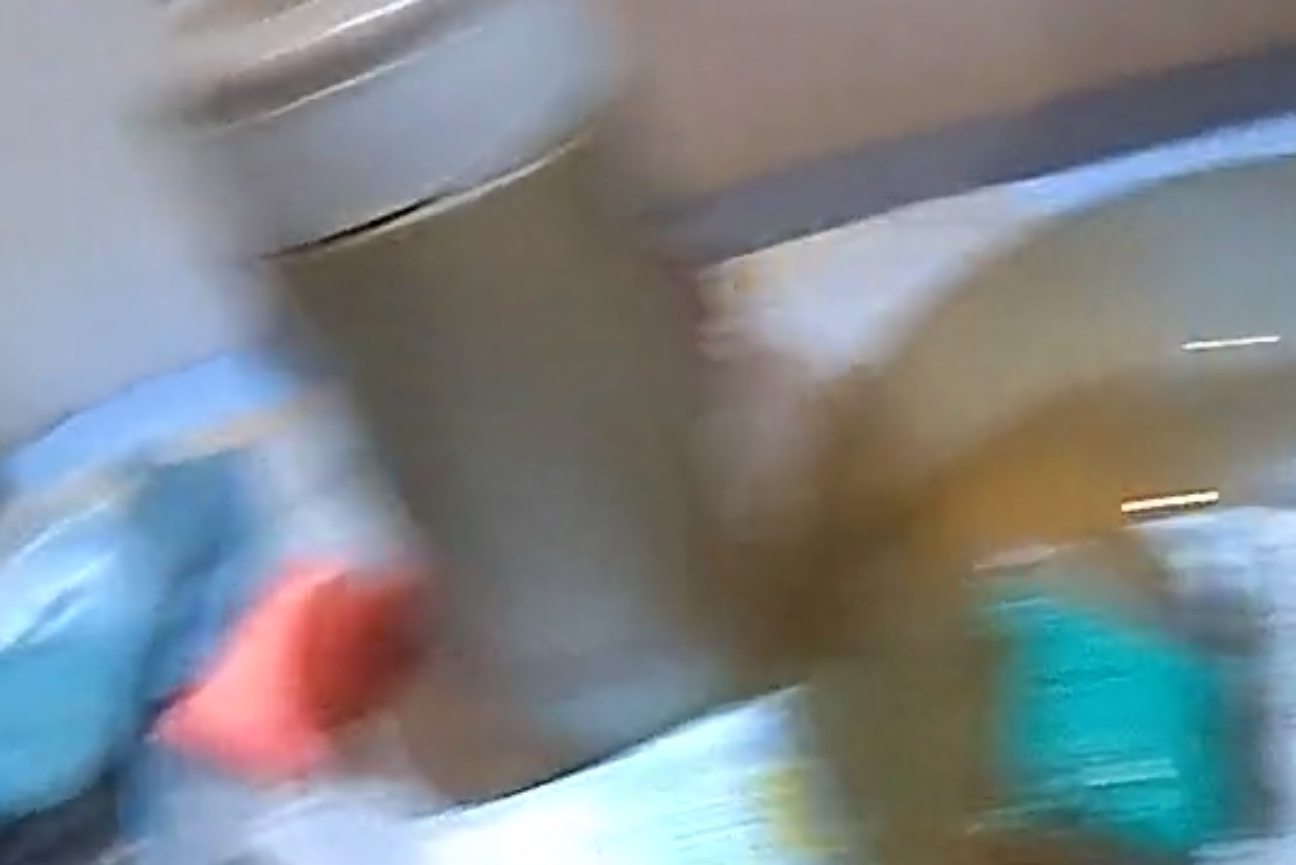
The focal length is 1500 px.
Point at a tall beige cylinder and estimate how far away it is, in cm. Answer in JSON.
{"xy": [400, 105], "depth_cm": 20.3}
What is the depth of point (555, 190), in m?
0.221
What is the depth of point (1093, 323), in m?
0.331
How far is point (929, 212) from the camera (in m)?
0.469
